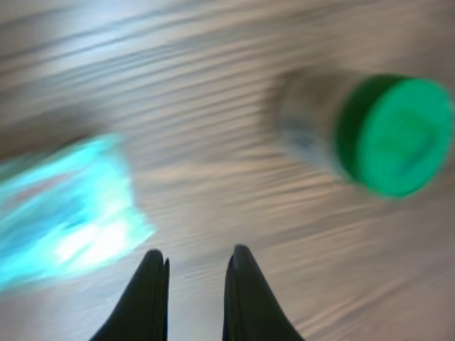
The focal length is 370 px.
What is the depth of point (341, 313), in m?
0.331
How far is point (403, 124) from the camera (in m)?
0.182
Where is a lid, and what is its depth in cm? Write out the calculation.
Location: (394, 133)
Opposite edges: (385, 194), (402, 77)
Size in the image = sqrt((402 - 385)**2 + (194 - 77)**2) = 118 px
Real size ~ 6.0 cm
Distance from the camera = focal length * real size / size in the image = 370 * 6.0 / 118 = 18.8 cm
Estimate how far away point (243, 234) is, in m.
0.269
